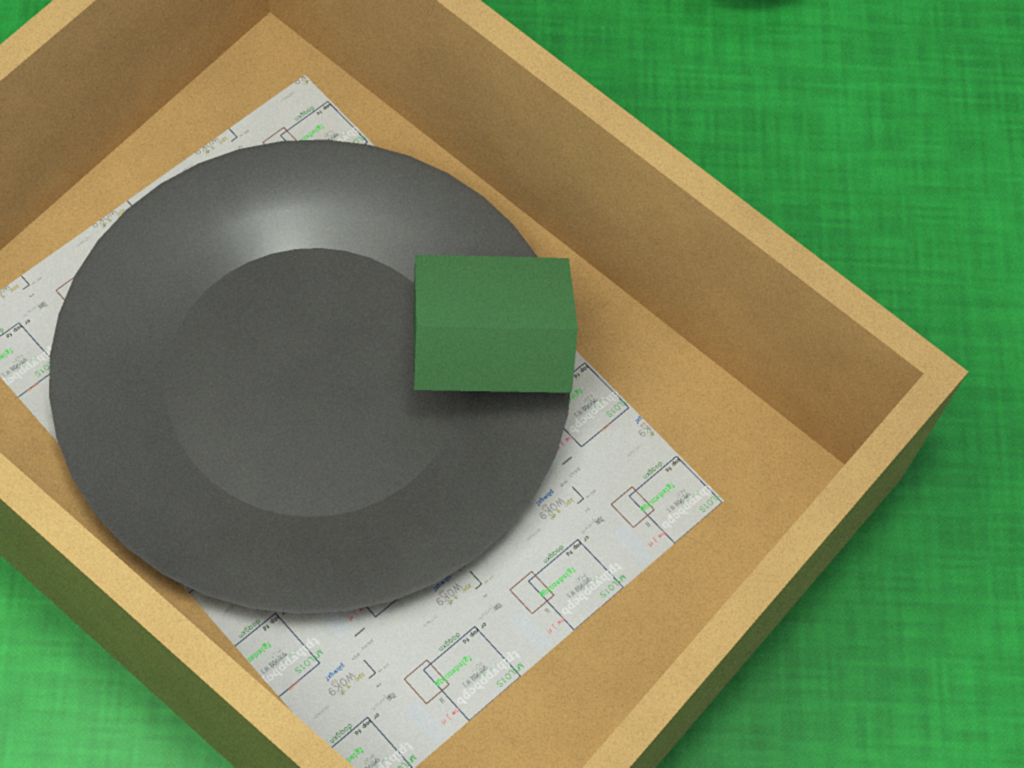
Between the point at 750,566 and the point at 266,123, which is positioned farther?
the point at 266,123

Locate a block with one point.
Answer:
(493,324)

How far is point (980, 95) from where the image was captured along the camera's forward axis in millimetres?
1043

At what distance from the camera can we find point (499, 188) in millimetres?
996

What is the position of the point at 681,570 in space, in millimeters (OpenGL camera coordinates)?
(76, -84, -926)

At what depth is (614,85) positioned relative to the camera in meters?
1.032

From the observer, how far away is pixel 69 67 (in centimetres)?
91.3

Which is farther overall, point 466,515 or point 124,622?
point 466,515

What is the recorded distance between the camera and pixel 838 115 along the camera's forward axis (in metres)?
1.033

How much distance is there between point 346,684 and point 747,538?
0.192 meters

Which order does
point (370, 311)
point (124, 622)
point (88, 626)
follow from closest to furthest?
point (124, 622) < point (88, 626) < point (370, 311)

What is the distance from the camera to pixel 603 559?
3.038ft

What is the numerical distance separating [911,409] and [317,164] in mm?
314

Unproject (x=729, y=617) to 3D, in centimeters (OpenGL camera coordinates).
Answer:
(8.4, -9.0, -79.6)

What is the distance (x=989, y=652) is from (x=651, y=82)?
32.6 cm

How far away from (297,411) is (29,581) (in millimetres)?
140

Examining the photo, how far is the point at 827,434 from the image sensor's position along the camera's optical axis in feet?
3.092

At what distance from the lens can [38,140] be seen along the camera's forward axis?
3.060 feet
